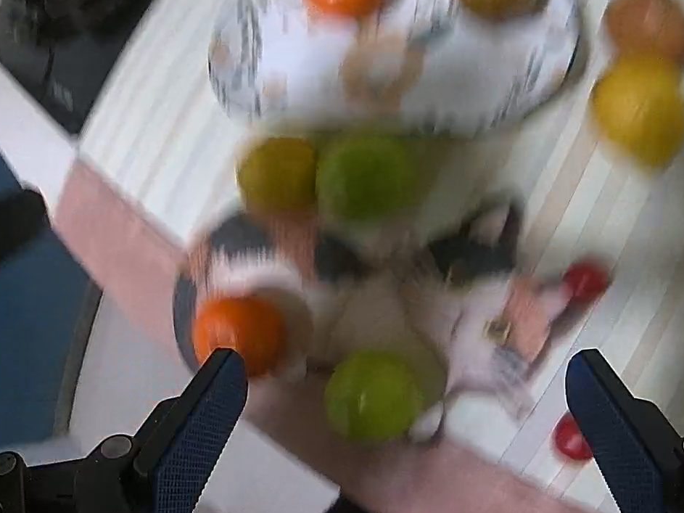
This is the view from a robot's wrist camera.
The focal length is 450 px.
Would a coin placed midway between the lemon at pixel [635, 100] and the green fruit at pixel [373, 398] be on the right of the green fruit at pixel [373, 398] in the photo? yes
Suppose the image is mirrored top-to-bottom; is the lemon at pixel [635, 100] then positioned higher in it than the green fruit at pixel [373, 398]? no
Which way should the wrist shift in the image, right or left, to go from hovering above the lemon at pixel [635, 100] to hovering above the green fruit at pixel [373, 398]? left
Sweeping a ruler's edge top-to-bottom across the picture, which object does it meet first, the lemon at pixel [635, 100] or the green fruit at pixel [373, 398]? the lemon
